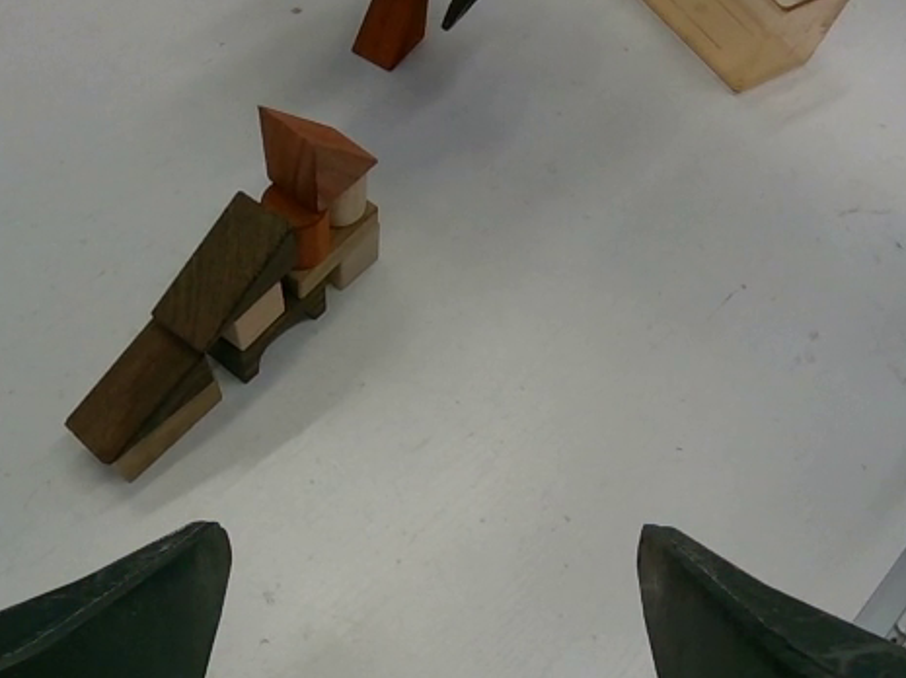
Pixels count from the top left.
Prompt: What left-right shift would put the TCP in line with the block at (152, 365)?
Response: Left 0.125 meters

Prompt: Along the gripper's axis, how far is the block at (152, 365) ahead of the jaws?
Response: Approximately 0.152 meters

